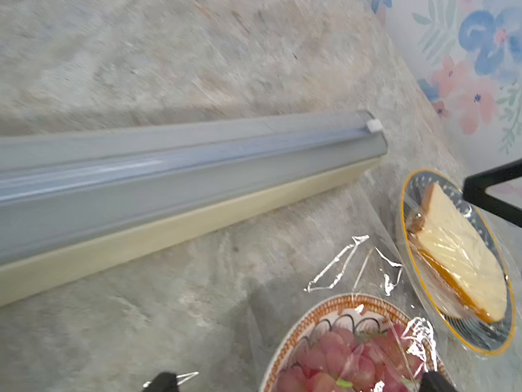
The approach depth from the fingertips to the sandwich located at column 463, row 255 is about 23 cm.
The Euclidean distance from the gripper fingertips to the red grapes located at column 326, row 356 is 12 cm.
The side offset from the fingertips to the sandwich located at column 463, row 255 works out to 18 cm right.
